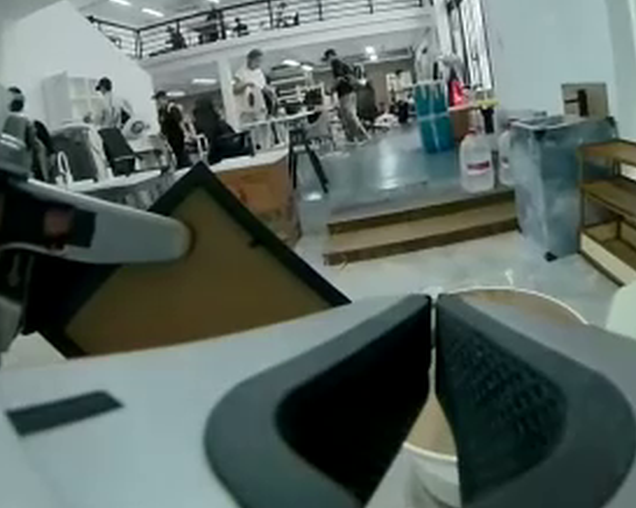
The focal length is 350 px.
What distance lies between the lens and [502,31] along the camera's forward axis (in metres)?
2.473

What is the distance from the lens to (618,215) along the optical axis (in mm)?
1488

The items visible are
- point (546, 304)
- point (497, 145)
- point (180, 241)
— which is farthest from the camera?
point (497, 145)

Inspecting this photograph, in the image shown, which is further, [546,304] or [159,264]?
[546,304]

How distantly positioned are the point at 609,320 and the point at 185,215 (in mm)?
1246

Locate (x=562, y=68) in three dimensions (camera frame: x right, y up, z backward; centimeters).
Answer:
(155.0, 115.2, -168.7)

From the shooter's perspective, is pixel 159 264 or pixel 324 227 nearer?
pixel 159 264

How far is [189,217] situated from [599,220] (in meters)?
2.030

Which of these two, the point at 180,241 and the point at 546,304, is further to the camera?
the point at 546,304

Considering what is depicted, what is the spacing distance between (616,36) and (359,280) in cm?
201.6

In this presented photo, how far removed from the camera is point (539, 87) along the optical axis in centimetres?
210.5

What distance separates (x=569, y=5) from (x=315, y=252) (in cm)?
242.7

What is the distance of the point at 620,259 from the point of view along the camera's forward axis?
4.047ft

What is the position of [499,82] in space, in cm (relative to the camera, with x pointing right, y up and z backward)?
(176.4, 167.1, -291.2)

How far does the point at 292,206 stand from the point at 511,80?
2286 millimetres

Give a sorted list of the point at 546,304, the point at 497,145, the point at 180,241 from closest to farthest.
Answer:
1. the point at 180,241
2. the point at 546,304
3. the point at 497,145

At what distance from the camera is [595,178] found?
1.438m

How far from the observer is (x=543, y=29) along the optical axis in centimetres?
175.2

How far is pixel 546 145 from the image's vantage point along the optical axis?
1.437 m

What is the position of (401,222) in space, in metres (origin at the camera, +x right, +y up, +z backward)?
(0.589, 0.211, -2.525)

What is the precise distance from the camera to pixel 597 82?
4.510ft

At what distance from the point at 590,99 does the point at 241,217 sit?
6.857 feet

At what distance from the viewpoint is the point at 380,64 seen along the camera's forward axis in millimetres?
4272
